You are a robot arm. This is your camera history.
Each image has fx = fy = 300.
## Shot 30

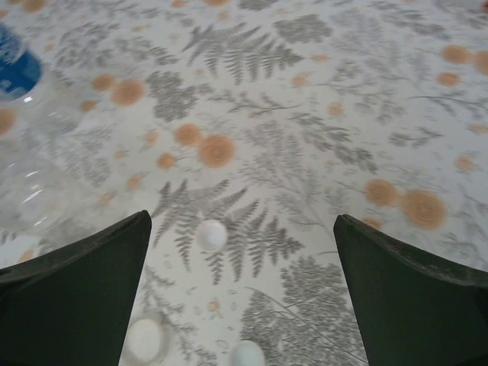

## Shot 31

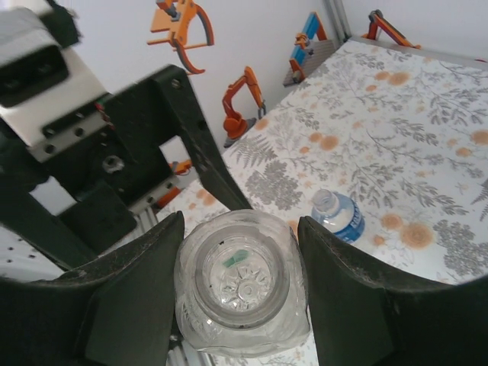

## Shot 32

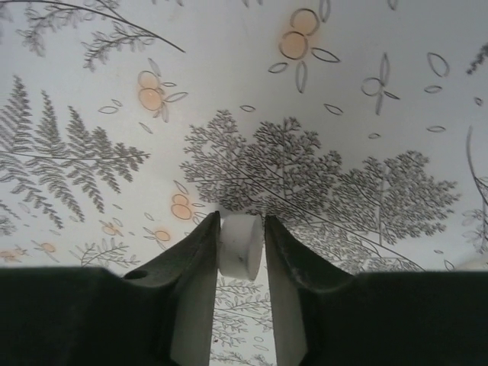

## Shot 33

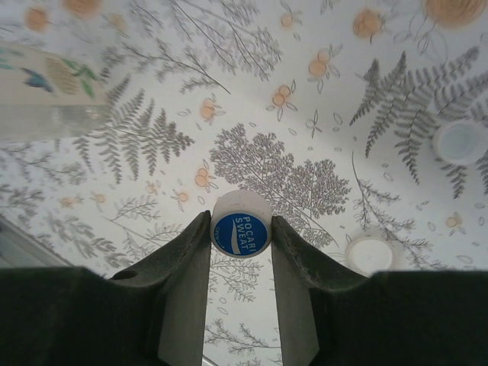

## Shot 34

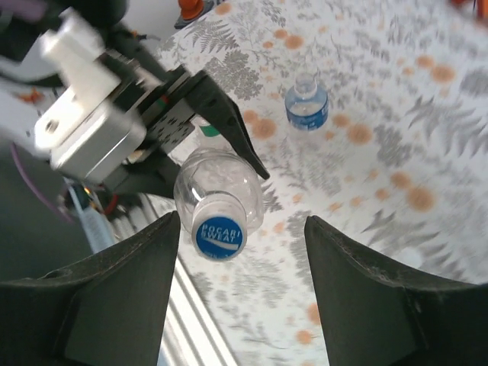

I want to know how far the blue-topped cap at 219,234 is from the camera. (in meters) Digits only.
0.156
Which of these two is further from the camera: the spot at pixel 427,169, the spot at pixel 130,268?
spot at pixel 427,169
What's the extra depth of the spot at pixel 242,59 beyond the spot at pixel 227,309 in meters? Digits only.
0.190
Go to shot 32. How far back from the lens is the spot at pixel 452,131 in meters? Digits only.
0.110
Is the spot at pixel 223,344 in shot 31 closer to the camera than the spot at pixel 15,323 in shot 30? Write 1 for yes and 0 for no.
0
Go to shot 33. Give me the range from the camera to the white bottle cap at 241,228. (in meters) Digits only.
0.137
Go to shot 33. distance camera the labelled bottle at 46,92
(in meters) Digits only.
0.205
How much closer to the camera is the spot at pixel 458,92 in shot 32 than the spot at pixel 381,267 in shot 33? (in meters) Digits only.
0.144
